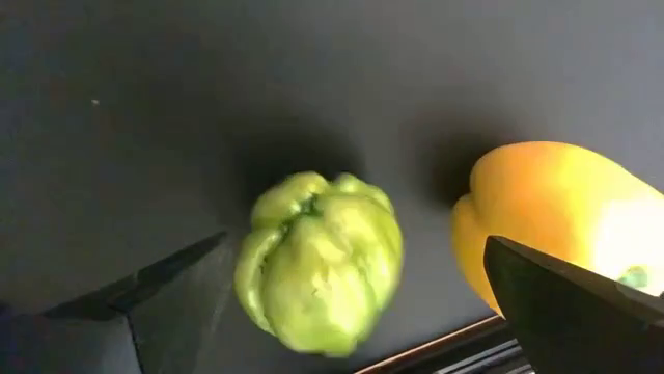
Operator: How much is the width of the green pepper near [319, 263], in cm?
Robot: 5.9 cm
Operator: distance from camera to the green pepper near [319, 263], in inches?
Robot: 4.2 in
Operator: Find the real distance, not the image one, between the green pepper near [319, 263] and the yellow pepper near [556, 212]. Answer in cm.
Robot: 8.7 cm
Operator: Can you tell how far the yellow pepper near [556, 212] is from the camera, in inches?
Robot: 4.7 in
